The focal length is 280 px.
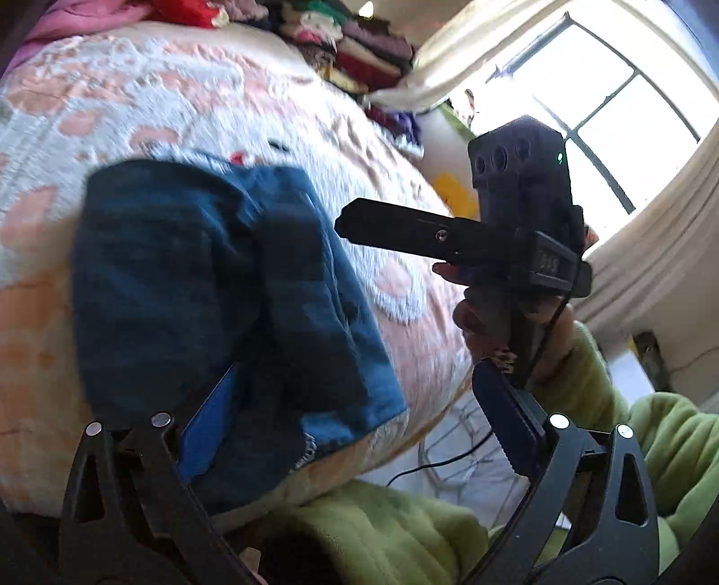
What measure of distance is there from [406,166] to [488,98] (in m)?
2.150

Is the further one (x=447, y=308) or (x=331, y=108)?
(x=331, y=108)

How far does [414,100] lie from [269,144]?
1.618 metres

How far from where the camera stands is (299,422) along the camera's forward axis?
0.439 feet

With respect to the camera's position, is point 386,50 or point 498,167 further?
point 386,50

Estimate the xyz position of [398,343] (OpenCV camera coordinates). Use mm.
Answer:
(36, 51, 246)

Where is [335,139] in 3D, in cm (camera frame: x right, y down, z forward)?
(-3.9, -25.0, 42.1)

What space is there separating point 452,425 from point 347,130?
1.021m

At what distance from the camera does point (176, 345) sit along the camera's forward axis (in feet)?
0.379

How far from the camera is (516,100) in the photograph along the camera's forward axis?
174.0 centimetres

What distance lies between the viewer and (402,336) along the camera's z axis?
0.826ft

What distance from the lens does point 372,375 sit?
0.198m

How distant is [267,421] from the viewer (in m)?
0.123

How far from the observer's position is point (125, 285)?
0.105 m

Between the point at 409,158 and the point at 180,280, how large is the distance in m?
1.607

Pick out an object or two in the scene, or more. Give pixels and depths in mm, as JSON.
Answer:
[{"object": "blue denim pants", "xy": [216, 288], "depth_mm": 142}]

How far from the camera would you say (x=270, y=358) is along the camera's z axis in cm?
14.4

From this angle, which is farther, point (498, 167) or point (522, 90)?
point (522, 90)
